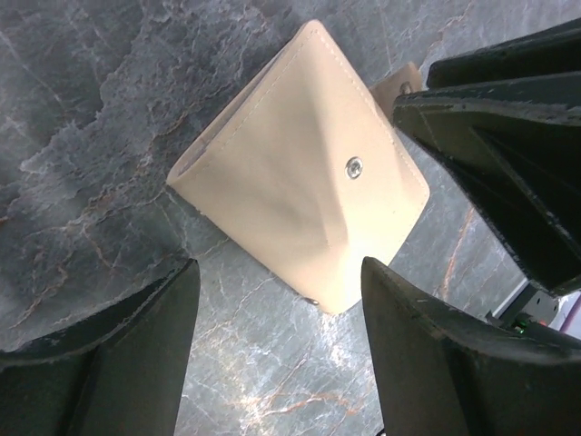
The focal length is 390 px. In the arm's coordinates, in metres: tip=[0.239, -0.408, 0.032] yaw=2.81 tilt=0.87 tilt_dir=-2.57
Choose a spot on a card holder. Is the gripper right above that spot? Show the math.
Card holder: pixel (295, 172)
Going straight down, the gripper lands at: (266, 262)
Error right in the image ≈ 0.006 m
Error up in the image ≈ 0.036 m
Image right, in the arm's axes = (cos(yaw), sin(yaw)) = (cos(2.81), sin(2.81)) = (-0.946, 0.326)
Image up, in the arm's axes = (-sin(yaw), cos(yaw)) = (-0.326, -0.946)
Move = error right × image right + error up × image up = 0.006 × (-0.946, 0.326) + 0.036 × (-0.326, -0.946) = (-0.017, -0.032) m
Target = tip + move = (0.239, -0.408) + (-0.017, -0.032) = (0.222, -0.440) m
Distance to move = √((-0.017)² + (-0.032)²) = 0.036 m
Lined up (within 0.02 m)? 0.036 ≥ 0.02, so no
